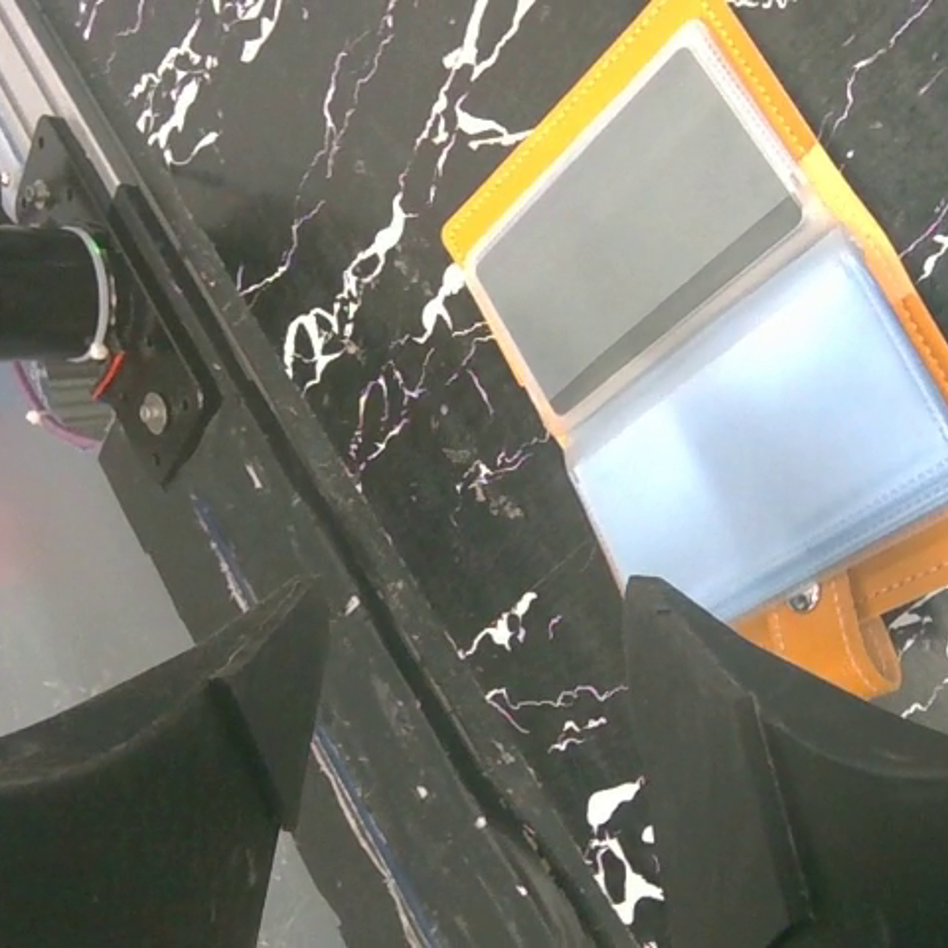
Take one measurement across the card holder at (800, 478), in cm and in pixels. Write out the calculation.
Real size: about 16.5 cm
Opposite edges: (571, 92), (896, 654)
Size in pixels = sqrt((896 - 571)^2 + (654 - 92)^2) = 649 px
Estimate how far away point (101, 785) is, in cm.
6.2
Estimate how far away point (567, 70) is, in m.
0.239
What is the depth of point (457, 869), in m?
0.326
